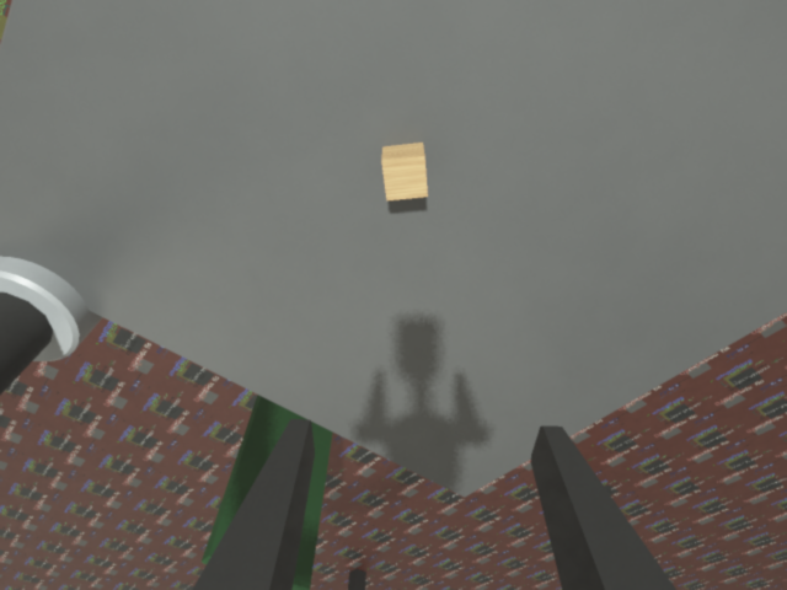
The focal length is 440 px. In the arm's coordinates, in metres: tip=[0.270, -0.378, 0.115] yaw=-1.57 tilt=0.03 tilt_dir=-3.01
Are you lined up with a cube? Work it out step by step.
Cube: pixel (405, 171)
Spot straight below the gripper: (409, 171)
Offset right in the image ≈ -0.003 m
Offset up in the image ≈ 0.000 m
Image right, in the arm's axes = (cos(yaw), sin(yaw)) = (cos(-1.57), sin(-1.57)) = (0.001, -1.000)
Image up, in the arm's axes = (-sin(yaw), cos(yaw)) = (1.000, 0.001)
Move = offset right * image right + offset up * image up = -0.003 * (0.001, -1.000) + 0.000 * (1.000, 0.001) = (0.000, 0.003) m
New position = tip + move = (0.270, -0.378) + (0.000, 0.003) = (0.270, -0.375) m
Distance to move = sqrt(0.000^2 + 0.003^2) = 0.003 m
Lined up (within 0.02 m)? 0.003 < 0.02, so yes
